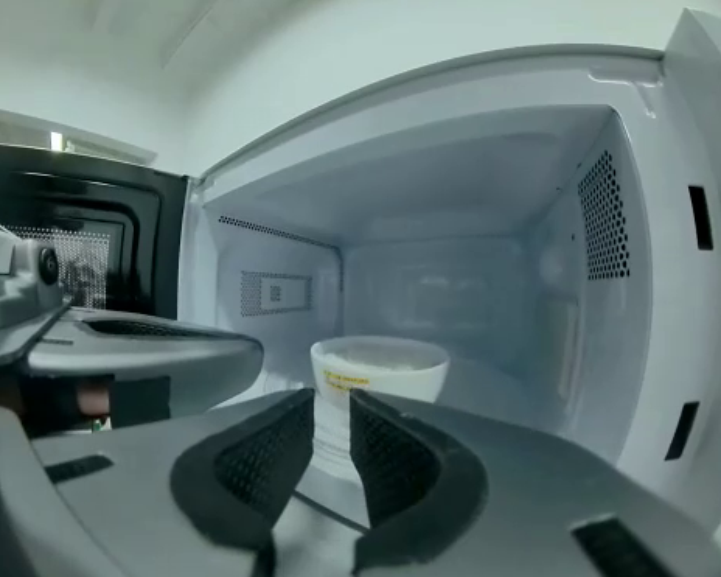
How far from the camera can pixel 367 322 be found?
1.294 ft

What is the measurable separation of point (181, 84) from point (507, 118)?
3074mm

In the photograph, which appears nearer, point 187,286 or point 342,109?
point 342,109

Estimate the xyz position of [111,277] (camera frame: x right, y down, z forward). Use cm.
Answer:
(-20.0, -0.7, 13.0)

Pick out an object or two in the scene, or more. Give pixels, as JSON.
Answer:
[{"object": "white round food tub", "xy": [379, 370]}]

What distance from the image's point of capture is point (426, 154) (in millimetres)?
113

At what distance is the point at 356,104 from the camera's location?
102mm

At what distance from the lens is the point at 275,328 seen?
300 millimetres

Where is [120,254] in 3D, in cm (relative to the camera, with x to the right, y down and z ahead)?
(-19.3, -2.6, 13.3)

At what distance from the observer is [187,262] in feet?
0.576

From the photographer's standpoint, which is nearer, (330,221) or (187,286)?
(187,286)

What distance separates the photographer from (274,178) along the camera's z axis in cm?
13.6

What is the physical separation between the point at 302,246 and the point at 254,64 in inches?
67.93

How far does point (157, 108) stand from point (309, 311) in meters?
2.669

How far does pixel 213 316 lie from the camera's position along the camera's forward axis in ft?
0.640

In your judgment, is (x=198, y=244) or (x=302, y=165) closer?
(x=302, y=165)

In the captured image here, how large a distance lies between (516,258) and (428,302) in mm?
136

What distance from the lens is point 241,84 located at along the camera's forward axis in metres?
1.135
